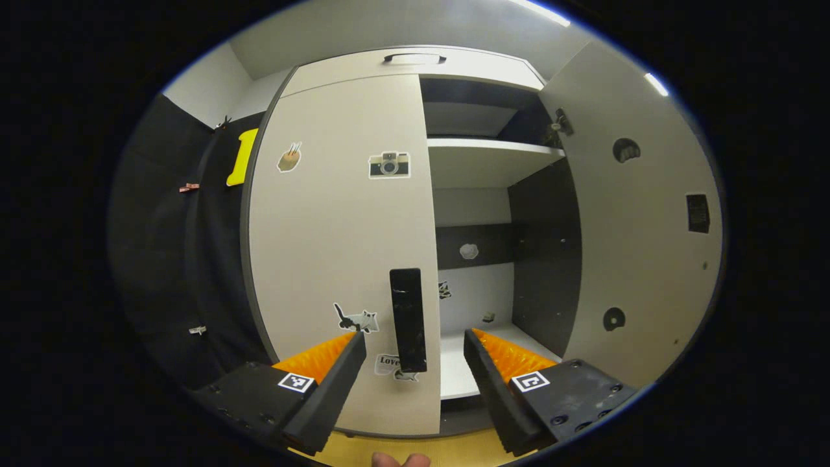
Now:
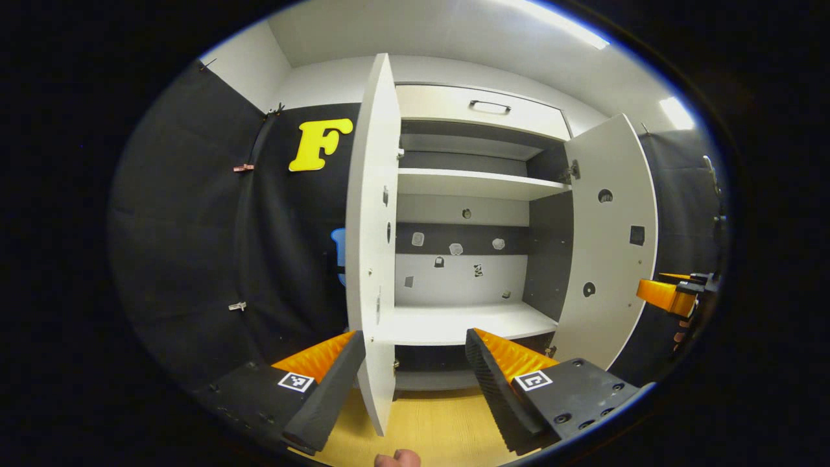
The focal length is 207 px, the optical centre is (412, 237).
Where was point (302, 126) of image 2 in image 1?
[241, 136]
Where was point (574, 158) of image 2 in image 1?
[556, 108]
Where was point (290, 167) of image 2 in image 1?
[228, 182]
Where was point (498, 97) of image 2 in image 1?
[428, 50]
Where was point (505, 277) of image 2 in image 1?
[483, 296]
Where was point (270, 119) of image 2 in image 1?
[216, 134]
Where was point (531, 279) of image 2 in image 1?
[521, 297]
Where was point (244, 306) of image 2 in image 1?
[203, 330]
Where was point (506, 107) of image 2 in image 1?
[439, 57]
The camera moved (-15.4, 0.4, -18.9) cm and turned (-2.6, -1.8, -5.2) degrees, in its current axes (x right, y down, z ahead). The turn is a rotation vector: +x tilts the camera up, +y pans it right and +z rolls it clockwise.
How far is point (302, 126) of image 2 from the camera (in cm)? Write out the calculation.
In image 1: (241, 136)
Lens distortion: too large to triangulate
Depth ≈ 77.6 cm
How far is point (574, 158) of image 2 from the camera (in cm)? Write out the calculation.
In image 1: (556, 108)
Lens distortion: too large to triangulate
Depth ≈ 39.8 cm
